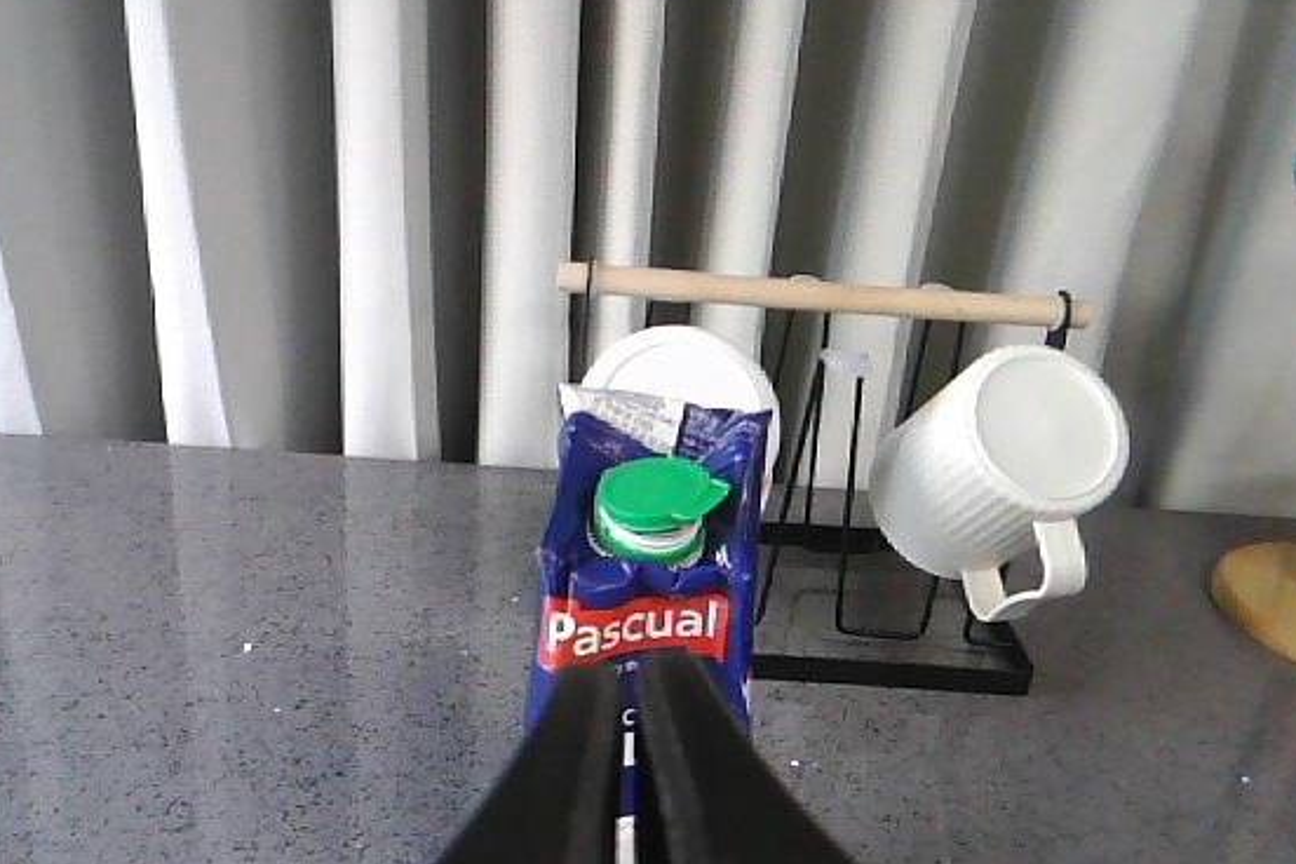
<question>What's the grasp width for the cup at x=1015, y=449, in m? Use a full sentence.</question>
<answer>Measured across, the cup at x=1015, y=449 comes to 0.11m.</answer>
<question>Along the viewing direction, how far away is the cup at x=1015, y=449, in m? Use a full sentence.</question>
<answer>The cup at x=1015, y=449 has a depth from the camera of 0.47m.</answer>
